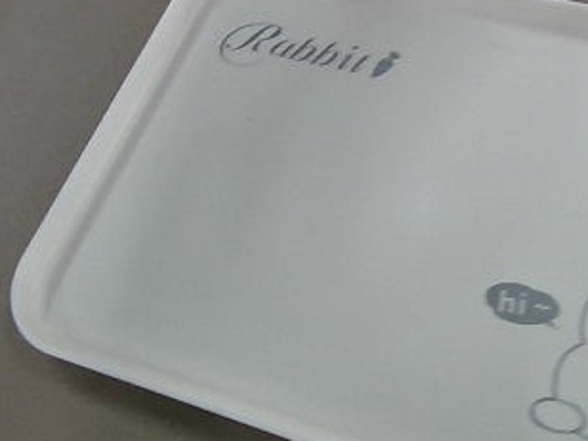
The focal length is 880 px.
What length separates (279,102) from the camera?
0.409m

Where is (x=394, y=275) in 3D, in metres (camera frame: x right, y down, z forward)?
(0.041, 0.022, 0.358)

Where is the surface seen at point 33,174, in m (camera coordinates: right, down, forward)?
(-0.121, -0.022, 0.418)

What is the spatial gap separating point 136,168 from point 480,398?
0.608ft

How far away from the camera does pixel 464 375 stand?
333 millimetres

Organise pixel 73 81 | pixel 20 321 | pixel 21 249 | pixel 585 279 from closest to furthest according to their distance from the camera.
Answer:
1. pixel 585 279
2. pixel 20 321
3. pixel 21 249
4. pixel 73 81

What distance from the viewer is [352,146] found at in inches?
15.35

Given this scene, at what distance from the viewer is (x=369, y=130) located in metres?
0.392

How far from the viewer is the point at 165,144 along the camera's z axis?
411 millimetres

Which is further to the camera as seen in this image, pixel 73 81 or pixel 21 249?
pixel 73 81

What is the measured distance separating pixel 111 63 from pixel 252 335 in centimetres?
16.6

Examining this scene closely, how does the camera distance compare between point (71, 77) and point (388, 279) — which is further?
point (71, 77)

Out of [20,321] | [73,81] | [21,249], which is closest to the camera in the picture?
[20,321]

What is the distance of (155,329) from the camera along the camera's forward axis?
0.368m

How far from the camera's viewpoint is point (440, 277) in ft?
1.158

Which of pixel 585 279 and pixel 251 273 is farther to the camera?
pixel 251 273

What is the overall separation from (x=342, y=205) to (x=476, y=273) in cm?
6.5

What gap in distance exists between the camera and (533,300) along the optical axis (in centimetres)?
34.1

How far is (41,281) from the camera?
385mm

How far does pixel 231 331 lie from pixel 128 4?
0.193 m

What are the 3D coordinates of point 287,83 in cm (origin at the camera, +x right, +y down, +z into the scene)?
(-0.3, -6.5, 41.3)

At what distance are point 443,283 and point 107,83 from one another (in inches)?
7.71
